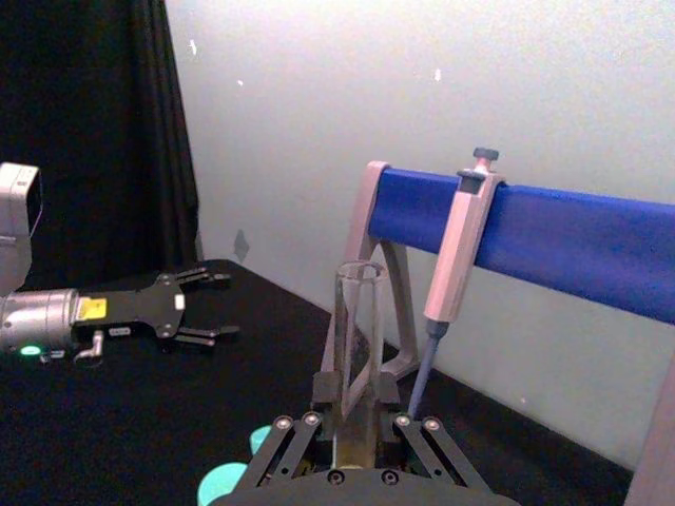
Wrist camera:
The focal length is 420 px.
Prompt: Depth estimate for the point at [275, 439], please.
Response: That's 126 mm.

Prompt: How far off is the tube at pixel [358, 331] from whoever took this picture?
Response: Its depth is about 130 mm.

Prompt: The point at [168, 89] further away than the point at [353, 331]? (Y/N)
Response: Y

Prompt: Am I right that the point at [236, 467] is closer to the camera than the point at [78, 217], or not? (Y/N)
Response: Y

